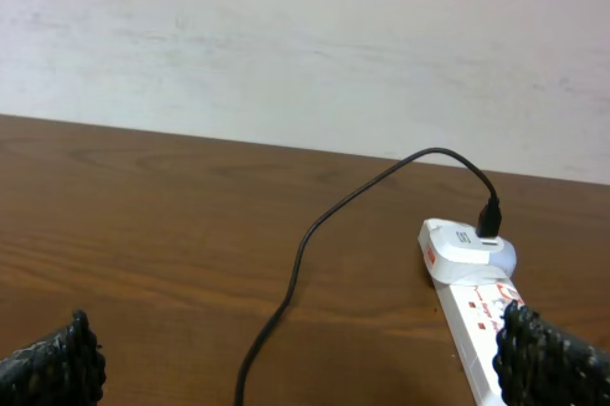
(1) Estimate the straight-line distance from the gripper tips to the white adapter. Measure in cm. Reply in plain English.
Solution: The gap from the gripper tips to the white adapter is around 27.4 cm.
